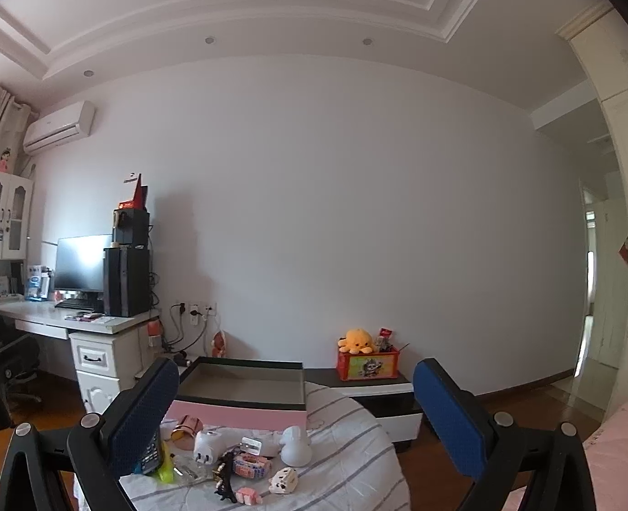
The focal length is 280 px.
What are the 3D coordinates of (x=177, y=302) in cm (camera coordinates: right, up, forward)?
(-81.9, -27.2, 152.7)

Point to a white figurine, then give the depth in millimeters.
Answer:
(295,445), 347 millimeters

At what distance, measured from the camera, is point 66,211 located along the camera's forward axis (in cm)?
147.5

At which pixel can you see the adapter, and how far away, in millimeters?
(209, 445), 312 millimeters

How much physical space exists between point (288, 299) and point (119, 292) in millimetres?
949

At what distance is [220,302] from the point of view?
1.55m

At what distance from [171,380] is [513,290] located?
7.636ft

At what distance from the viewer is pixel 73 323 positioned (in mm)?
950

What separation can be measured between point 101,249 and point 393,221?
5.946 ft

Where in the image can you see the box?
[240, 395]

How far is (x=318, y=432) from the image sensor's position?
440mm

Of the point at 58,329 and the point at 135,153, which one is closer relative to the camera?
the point at 58,329

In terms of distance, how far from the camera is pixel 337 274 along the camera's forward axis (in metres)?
1.63

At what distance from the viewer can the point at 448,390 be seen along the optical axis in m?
0.08

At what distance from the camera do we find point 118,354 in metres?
1.01

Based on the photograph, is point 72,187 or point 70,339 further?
point 72,187

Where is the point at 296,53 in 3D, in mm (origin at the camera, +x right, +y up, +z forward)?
(-94, 1513, 1696)

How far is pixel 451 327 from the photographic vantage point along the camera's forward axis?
169.1 centimetres

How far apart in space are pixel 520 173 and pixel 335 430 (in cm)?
245.5

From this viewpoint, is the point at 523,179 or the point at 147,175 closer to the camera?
the point at 147,175
